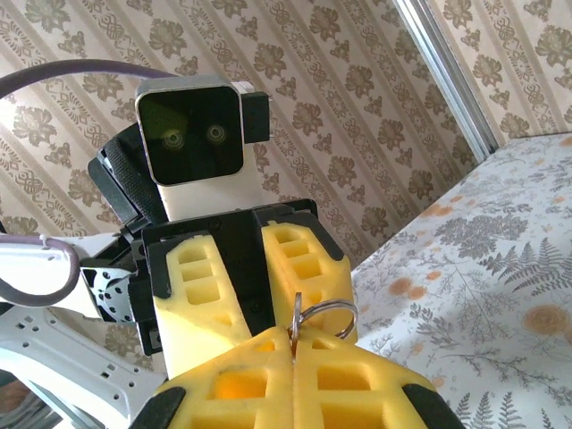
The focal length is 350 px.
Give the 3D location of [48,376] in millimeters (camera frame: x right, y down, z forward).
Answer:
(-241, 163, 346)

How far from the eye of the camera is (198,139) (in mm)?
158

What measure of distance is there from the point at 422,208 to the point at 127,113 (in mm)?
660

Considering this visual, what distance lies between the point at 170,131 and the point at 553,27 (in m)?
0.680

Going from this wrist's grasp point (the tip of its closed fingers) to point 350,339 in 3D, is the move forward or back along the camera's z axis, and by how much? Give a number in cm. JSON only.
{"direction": "forward", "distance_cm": 2.8}

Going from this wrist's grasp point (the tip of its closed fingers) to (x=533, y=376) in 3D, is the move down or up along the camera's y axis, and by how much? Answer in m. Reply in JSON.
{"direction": "down", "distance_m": 0.117}

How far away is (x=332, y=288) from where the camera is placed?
0.386 feet

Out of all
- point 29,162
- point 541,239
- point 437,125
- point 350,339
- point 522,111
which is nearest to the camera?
point 350,339

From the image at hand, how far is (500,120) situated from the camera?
75.9 centimetres

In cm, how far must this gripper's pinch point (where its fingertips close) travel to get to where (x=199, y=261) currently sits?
5.4

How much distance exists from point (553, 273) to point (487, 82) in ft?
1.600

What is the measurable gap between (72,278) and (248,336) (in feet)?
0.763

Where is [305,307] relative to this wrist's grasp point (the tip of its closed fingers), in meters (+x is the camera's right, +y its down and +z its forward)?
(0.004, -0.006, 0.016)

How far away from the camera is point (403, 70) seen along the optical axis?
765 millimetres

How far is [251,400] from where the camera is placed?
0.060 m

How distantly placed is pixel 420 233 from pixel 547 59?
1.206ft

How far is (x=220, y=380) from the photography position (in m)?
0.069

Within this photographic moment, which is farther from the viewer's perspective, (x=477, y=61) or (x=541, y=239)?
(x=477, y=61)

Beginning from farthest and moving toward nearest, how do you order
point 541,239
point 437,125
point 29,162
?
point 437,125
point 29,162
point 541,239

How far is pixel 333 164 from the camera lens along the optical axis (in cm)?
75.1

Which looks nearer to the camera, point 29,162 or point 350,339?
point 350,339

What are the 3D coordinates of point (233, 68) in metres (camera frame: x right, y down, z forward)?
(-0.107, -0.285, 0.680)

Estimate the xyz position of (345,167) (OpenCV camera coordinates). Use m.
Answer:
(0.123, -0.101, 0.759)

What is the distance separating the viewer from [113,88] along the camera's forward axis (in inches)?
24.93

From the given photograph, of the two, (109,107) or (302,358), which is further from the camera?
(109,107)

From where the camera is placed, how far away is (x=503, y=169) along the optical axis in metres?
0.667

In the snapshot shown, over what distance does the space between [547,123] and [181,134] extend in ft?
2.521
